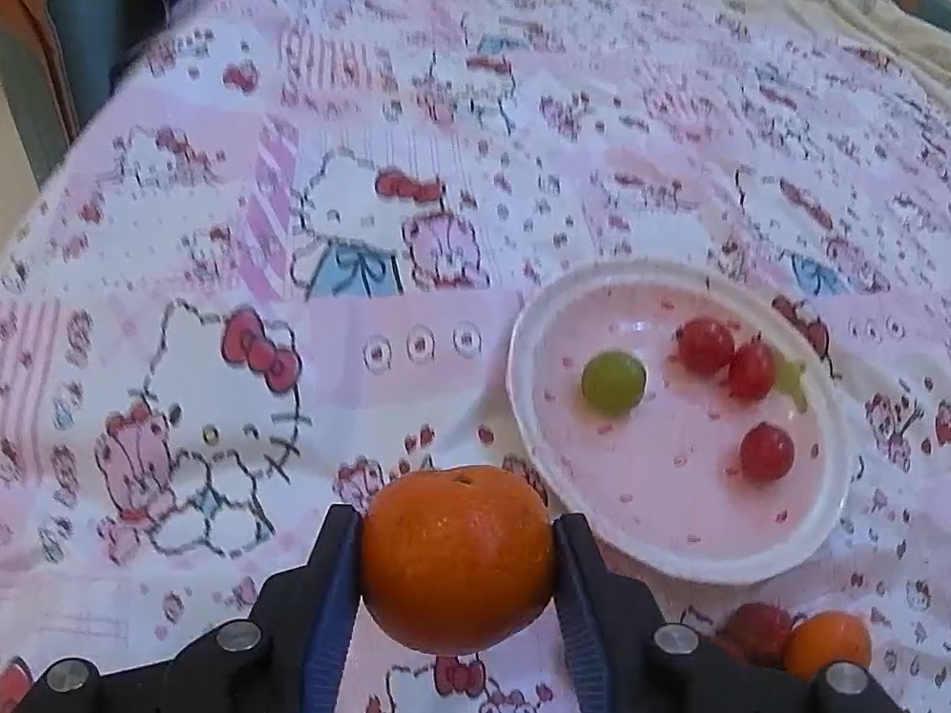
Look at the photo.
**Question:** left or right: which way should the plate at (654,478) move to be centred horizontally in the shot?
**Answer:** Left

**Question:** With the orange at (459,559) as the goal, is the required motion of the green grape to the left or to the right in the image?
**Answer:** Left

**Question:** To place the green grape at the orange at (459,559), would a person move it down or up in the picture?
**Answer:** Down

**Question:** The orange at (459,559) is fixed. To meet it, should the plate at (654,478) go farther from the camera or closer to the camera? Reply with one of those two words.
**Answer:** Closer

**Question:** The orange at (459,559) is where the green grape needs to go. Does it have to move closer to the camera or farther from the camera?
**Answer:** Closer

